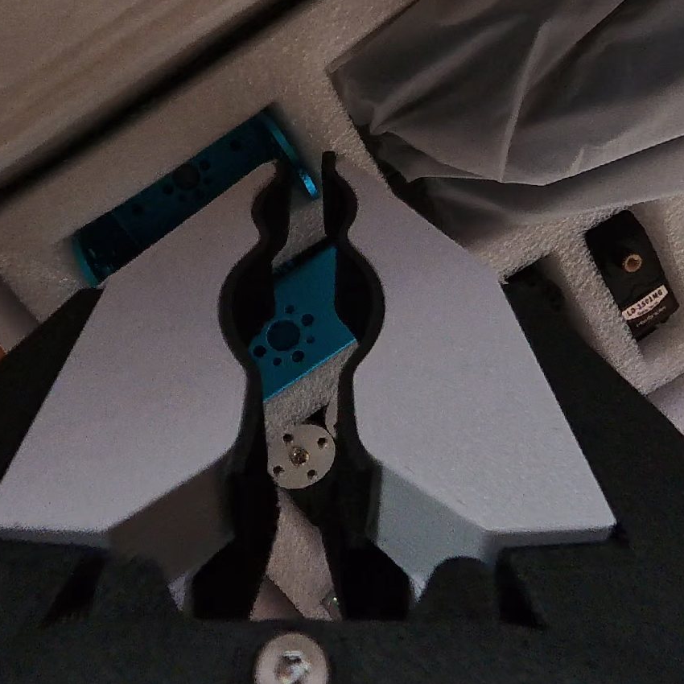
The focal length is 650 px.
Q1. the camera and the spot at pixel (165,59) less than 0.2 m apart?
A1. yes

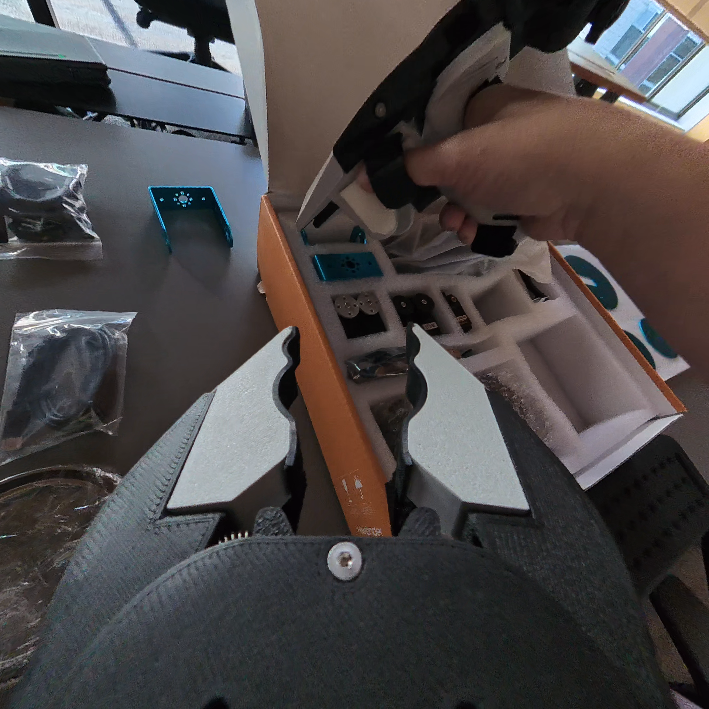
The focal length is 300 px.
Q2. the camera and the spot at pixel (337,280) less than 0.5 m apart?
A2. yes

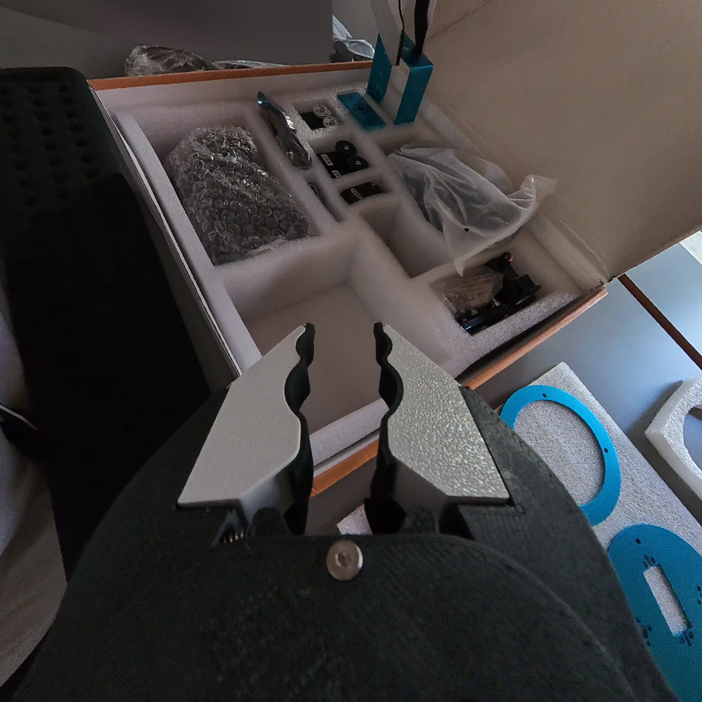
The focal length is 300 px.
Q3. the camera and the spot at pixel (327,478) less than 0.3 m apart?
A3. yes

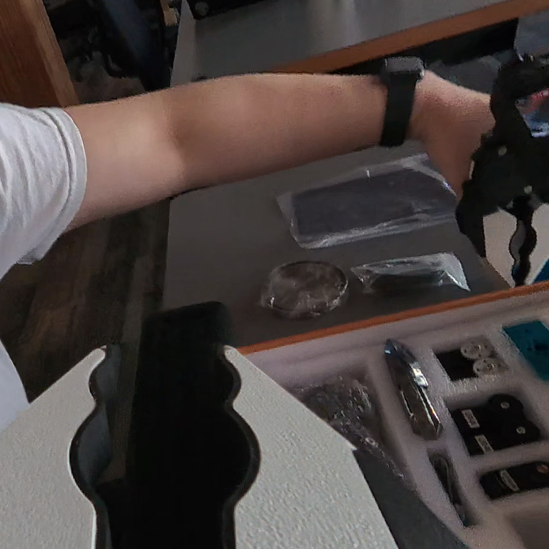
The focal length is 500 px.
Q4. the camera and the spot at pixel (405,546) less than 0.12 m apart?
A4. yes

